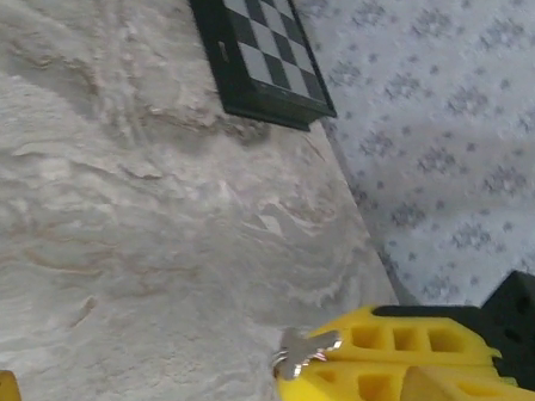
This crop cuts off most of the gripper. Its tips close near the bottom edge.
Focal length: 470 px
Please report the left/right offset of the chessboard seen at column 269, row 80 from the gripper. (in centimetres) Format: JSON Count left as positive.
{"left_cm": -6.3}
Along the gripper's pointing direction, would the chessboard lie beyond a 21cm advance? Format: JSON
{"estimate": true}
